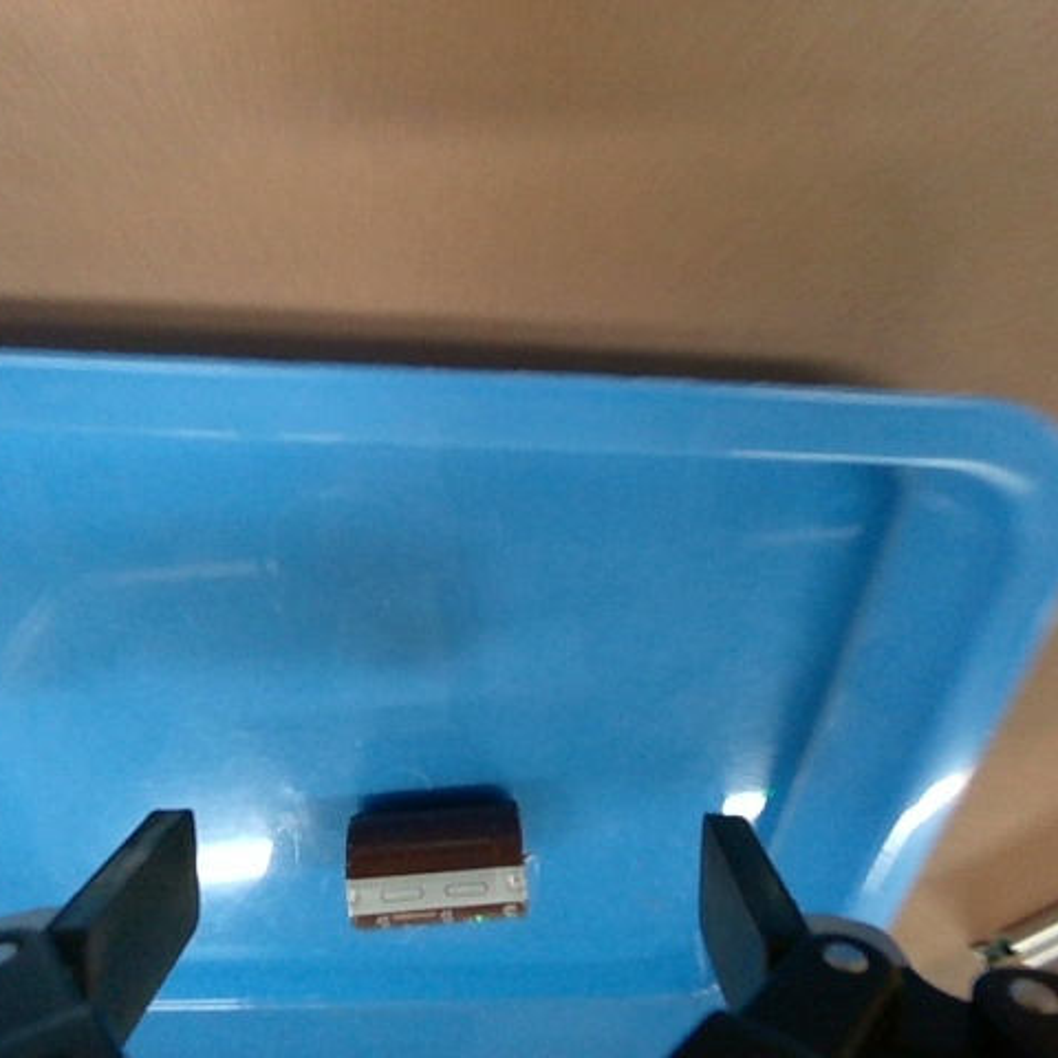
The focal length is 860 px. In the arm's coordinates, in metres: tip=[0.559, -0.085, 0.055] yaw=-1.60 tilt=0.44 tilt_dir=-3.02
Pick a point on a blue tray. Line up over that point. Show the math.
Blue tray: at (102, 589)
Where the gripper would land: (443, 673)
Offset right in the image: about -0.076 m
Offset up in the image: about 0.030 m
Image right, in the arm's axes = (cos(yaw), sin(yaw)) = (cos(-1.60), sin(-1.60)) = (-0.029, -1.000)
Image up, in the arm's axes = (-sin(yaw), cos(yaw)) = (1.000, -0.029)
Move = offset right * image right + offset up * image up = -0.076 * (-0.029, -1.000) + 0.030 * (1.000, -0.029) = (0.032, 0.075) m
Target = tip + move = (0.559, -0.085) + (0.032, 0.075) = (0.591, -0.010) m
Distance to move = sqrt(0.032^2 + 0.075^2) = 0.082 m
Lined up before the move (within 0.02 m)? 0.082 >= 0.02, so no
